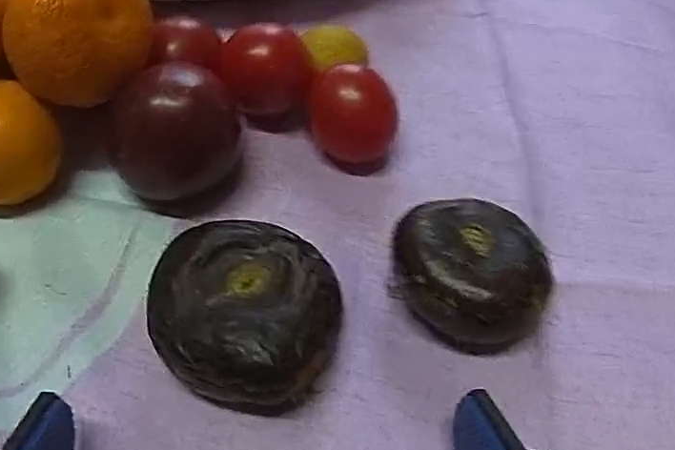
Prompt: How wide must the gripper open to fit around the dark wrinkled fruit at <243, 302>?
Response: The true width of the dark wrinkled fruit at <243, 302> is 4.3 centimeters.

Prompt: Is it the dark brown round fruit at <174, 126> or the dark wrinkled fruit at <243, 302> that's closer to the camera?
Response: In the depth comparison of the dark brown round fruit at <174, 126> and the dark wrinkled fruit at <243, 302>, the closer one is the dark wrinkled fruit.

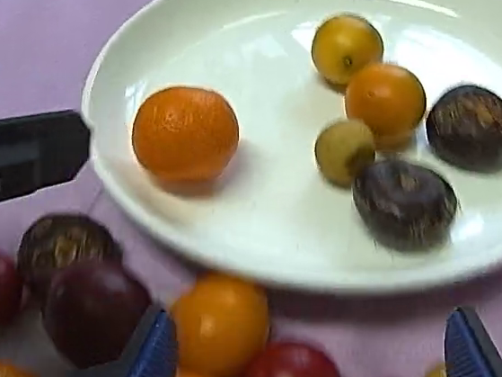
Prompt: How wide must the gripper open to fit around the small orange at <187, 130>?
Response: The true width of the small orange at <187, 130> is 4.5 centimeters.

Prompt: Is it the yellow fruit at <347, 44> or the small orange at <187, 130> that's closer to the camera?
Response: In the depth comparison of the yellow fruit at <347, 44> and the small orange at <187, 130>, the closer one is the small orange.

